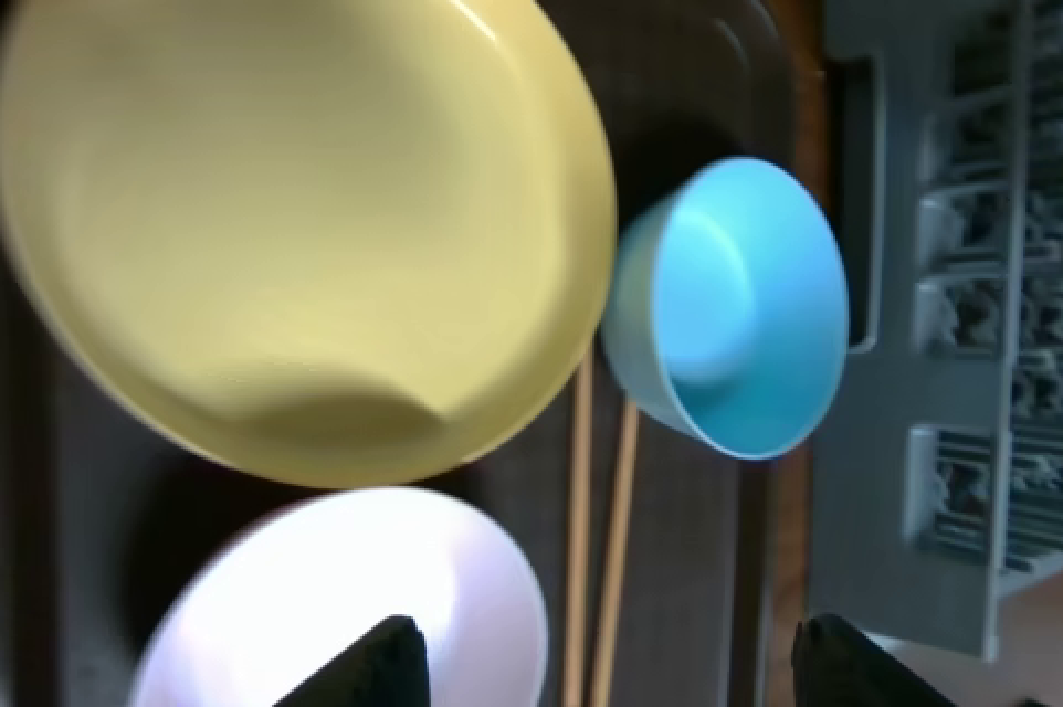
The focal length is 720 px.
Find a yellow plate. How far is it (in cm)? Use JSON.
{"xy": [303, 188], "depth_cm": 23.1}
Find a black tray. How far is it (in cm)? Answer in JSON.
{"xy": [111, 509], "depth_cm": 20.9}
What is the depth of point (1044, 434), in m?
0.480
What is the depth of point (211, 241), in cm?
21.6
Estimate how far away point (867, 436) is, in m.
0.371
